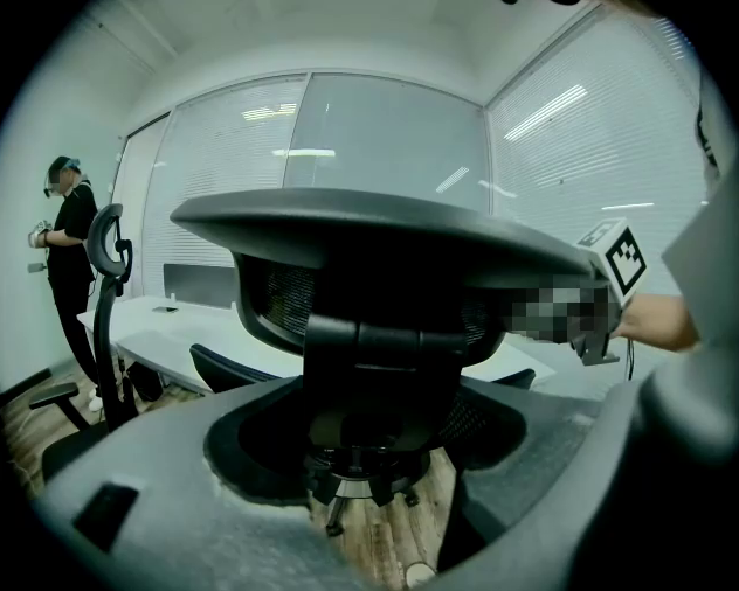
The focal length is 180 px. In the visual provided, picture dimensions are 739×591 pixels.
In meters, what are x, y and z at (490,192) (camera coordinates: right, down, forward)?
(0.781, -0.667, 0.903)

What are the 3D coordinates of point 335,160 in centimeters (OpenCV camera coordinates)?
(-19.0, -73.7, 81.2)

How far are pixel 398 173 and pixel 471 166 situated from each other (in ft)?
1.69

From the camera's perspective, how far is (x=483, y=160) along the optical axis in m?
0.87

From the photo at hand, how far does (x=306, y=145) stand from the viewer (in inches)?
30.61

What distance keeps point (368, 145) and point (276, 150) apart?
0.53m

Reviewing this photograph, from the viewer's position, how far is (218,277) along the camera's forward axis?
2.750 ft

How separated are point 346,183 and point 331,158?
7.14 inches

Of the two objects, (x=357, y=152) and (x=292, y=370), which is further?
(x=357, y=152)

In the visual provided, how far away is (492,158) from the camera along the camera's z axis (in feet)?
2.77

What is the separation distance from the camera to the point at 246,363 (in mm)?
467

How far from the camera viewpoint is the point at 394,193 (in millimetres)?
871

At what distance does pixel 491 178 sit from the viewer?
0.88m

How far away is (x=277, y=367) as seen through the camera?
1.583 feet

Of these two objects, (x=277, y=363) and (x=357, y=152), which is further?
(x=357, y=152)

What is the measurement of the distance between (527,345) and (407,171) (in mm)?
1110

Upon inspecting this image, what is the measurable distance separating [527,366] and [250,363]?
101.7 centimetres

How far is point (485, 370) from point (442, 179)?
1016mm

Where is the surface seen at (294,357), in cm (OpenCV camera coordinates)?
(-25.2, 21.0, 54.9)

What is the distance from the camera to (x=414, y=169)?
2.809ft
